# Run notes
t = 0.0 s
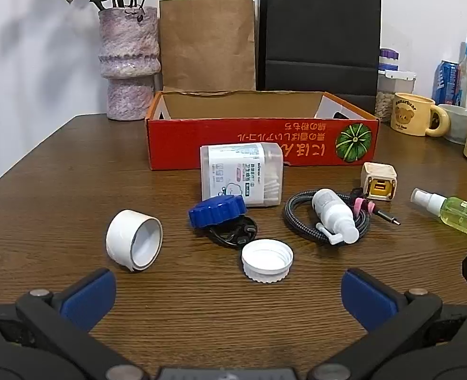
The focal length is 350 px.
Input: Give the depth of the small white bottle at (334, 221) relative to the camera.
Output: 30.1 centimetres.
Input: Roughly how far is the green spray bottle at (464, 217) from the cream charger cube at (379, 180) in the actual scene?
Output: 11.5 centimetres.
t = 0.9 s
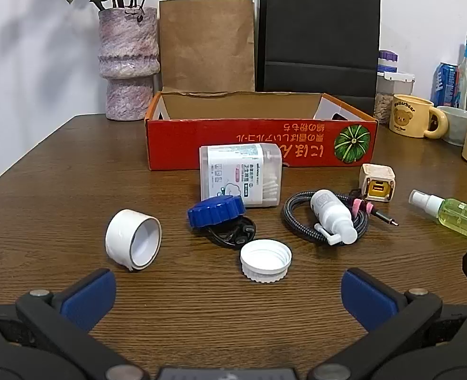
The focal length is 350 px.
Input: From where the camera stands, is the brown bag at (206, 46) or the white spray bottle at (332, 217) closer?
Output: The white spray bottle.
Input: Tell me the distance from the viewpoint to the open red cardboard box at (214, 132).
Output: 46.2 centimetres.
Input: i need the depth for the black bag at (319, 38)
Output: 68.4 centimetres.
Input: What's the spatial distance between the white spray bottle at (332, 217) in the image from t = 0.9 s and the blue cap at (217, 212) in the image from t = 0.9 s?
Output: 10.2 centimetres.
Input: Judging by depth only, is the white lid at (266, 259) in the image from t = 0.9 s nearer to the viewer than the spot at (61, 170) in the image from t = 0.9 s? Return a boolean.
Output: True
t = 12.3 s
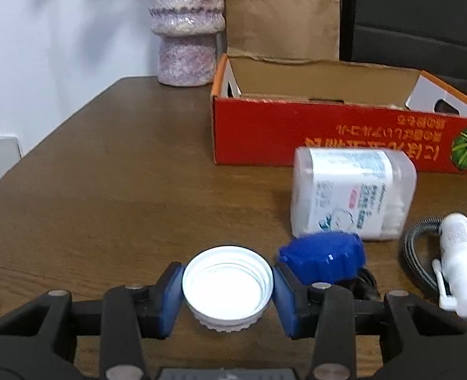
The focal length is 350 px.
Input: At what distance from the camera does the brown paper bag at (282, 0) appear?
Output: 55.9 centimetres.
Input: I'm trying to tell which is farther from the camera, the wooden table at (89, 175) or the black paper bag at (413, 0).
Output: The black paper bag.
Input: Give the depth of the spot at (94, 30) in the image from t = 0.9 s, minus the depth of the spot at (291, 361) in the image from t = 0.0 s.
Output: 54.0 centimetres.
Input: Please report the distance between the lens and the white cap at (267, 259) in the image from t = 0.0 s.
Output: 27.6 centimetres.
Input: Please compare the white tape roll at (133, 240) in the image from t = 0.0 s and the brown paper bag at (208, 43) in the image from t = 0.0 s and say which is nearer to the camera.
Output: The white tape roll.
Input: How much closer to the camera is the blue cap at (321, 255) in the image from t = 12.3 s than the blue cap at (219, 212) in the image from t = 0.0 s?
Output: 11.5 centimetres.
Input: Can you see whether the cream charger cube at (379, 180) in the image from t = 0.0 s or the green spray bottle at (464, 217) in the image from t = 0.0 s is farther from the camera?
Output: The cream charger cube.
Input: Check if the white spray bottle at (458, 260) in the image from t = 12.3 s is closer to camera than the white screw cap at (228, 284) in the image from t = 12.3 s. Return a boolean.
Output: False
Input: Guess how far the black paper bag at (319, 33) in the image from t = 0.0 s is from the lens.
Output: 67.8 centimetres.
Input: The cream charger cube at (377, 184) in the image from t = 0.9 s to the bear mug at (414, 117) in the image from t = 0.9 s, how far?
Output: 38.0 centimetres.
